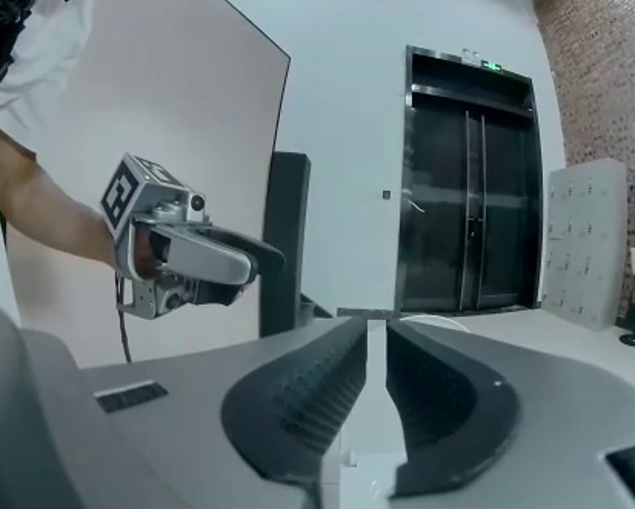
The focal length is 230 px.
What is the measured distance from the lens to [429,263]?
2.47 metres

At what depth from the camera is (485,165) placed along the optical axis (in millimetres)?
2198

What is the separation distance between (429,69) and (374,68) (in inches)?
29.82

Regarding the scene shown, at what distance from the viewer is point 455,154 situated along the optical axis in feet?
7.33

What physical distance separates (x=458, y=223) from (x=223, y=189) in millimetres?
2502

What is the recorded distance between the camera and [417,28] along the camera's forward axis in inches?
74.59

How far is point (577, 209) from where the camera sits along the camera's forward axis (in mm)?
1524

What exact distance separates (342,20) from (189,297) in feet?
11.32

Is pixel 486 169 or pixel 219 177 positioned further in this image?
pixel 486 169

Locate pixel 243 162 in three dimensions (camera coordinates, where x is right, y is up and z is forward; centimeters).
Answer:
(-30.6, 35.4, 88.5)

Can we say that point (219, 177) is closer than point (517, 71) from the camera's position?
Yes

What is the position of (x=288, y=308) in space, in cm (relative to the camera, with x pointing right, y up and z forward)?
(-13.3, -24.1, 107.8)

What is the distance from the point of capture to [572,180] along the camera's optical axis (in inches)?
60.25

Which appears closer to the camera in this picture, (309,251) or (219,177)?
(219,177)

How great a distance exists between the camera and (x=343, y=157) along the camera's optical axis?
2.29 metres

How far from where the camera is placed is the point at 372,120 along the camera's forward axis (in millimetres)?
2187

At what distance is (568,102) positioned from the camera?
1.52m

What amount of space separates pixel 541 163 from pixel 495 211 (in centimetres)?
96.2

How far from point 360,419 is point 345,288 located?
141.3 centimetres

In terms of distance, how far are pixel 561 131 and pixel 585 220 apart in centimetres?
153.9

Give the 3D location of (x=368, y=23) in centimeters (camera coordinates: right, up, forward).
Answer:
(47.8, 287.3, 198.3)
